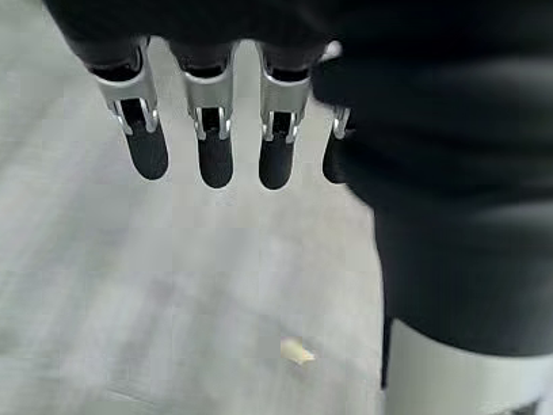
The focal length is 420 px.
Question: How far does the spot at pixel [450, 98] lie from the point of view of this shot? Answer in metres.
Answer: 0.054

Question: Please tell me the depth of the spot at pixel [405, 311] as seen from the camera. Answer in metres.
Answer: 0.070

Question: Estimate depth: the spot at pixel [3, 94]. Answer in metres.
Answer: 0.696

Question: Give me the depth of the spot at pixel [232, 205]. Answer in metres.
Answer: 0.936

Question: From the camera, how far is the spot at pixel [76, 288]? Answer in metres.
Answer: 0.643

